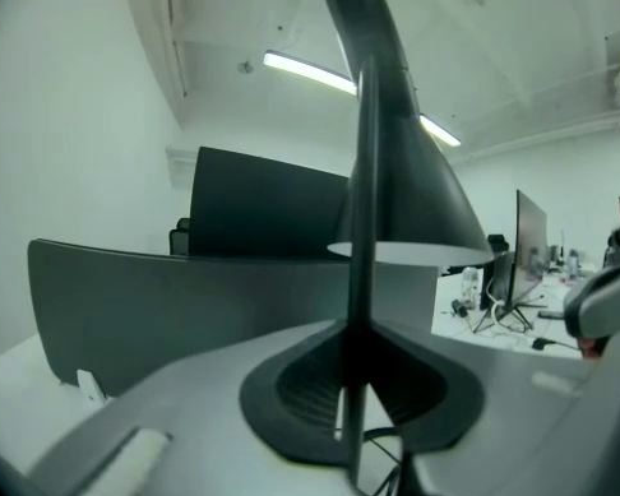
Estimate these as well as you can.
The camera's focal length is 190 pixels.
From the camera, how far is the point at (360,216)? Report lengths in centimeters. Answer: It's about 10.1 centimeters away.
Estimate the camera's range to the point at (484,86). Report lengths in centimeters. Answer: It's about 157.4 centimeters away.
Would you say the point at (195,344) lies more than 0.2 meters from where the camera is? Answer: yes
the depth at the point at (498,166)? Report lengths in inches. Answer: 98.5 inches, roughly.
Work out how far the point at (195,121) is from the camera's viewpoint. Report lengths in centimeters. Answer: Looks like 259.4 centimeters.
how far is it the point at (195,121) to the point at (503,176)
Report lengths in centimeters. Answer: Looks like 568.3 centimeters.
